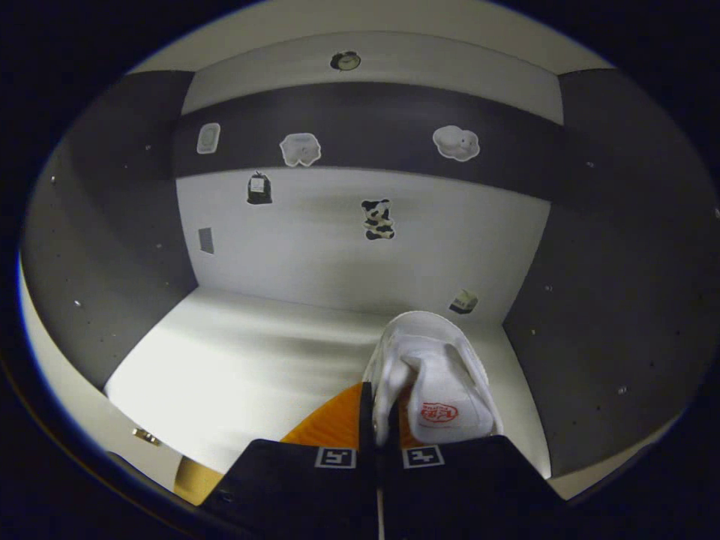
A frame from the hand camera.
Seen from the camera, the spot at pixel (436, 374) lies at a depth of 114 millimeters.
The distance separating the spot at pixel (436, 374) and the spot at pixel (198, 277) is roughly 393 millimeters.
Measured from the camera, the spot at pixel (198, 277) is 341 millimeters away.
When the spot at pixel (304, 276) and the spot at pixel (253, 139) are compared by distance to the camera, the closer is the spot at pixel (253, 139).
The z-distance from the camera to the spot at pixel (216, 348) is 239 millimeters.
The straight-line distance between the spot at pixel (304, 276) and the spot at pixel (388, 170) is 182 millimeters.
